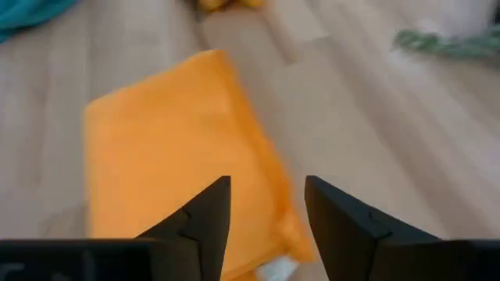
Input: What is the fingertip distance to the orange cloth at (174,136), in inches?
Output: 6
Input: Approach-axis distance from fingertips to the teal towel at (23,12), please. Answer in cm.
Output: 25
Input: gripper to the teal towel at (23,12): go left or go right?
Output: left
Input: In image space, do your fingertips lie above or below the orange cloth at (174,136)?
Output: below
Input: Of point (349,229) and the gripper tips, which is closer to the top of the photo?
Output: the gripper tips
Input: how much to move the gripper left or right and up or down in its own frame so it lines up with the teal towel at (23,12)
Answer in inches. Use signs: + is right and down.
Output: [-11, -4]
